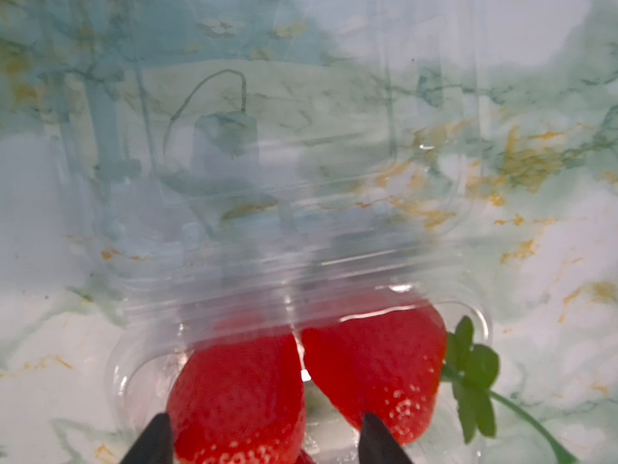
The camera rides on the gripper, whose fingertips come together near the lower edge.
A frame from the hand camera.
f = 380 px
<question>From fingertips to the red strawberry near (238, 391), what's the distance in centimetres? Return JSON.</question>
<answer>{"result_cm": 1.1}</answer>
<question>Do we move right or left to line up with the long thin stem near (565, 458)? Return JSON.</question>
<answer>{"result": "right"}</answer>
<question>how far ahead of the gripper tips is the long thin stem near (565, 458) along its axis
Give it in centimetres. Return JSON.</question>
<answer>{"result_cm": 3.9}</answer>
